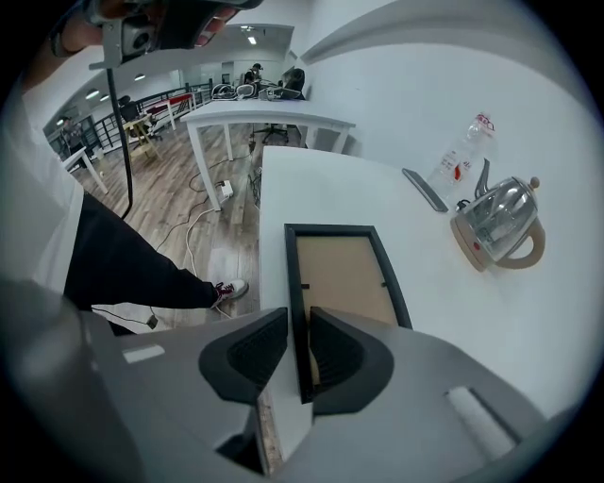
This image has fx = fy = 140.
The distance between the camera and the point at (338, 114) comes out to 83.2 cm.
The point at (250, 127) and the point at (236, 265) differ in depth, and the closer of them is the point at (236, 265).
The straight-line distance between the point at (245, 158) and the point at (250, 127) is 146.1 cm.
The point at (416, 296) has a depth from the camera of 14.7 cm.
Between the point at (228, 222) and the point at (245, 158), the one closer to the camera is the point at (228, 222).
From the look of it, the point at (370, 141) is 71.4 cm from the camera.
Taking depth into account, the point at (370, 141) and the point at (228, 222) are 116.0 cm apart.
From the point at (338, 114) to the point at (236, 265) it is 131.2 cm.
